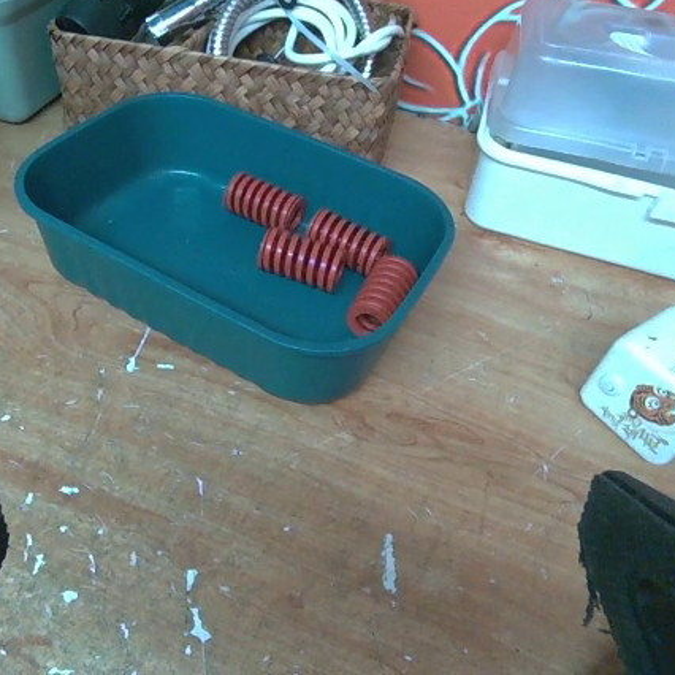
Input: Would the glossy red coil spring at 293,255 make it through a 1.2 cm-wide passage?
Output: nope
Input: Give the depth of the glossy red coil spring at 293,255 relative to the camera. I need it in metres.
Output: The glossy red coil spring at 293,255 sits about 0.386 m away.
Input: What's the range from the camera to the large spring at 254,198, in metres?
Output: 0.425 m from the camera.
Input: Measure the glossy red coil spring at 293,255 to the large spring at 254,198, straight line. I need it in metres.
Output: About 0.063 m.
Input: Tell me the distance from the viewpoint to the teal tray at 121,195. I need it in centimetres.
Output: It's roughly 44.1 cm from the lens.
